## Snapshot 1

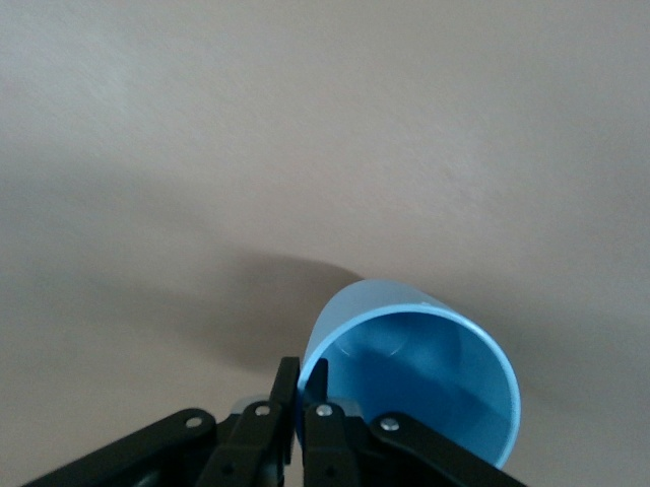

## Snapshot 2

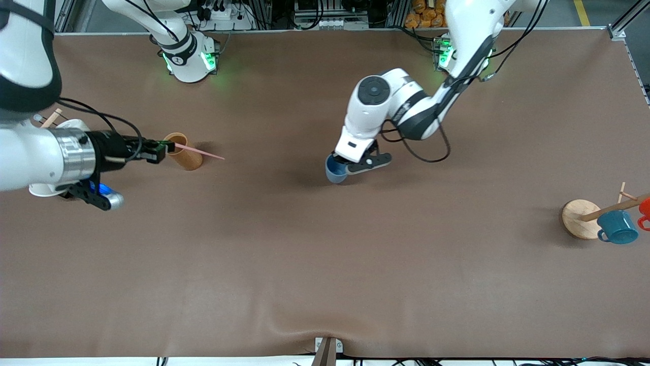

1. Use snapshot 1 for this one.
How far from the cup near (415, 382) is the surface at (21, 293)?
Best guess: 9.6in.
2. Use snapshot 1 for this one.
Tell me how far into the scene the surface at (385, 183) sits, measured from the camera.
About 9.9in from the camera.
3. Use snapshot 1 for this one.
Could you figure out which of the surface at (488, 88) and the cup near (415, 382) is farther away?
The surface at (488, 88) is the farther one.
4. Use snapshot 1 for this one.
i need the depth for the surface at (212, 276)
The depth is 9.9in.
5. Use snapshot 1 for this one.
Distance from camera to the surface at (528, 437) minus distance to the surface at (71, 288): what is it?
1.8in more distance.
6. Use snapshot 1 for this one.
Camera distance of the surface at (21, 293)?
The surface at (21, 293) sits about 9.6in away.
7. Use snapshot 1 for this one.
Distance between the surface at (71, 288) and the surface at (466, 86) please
I'd say 11.0in.
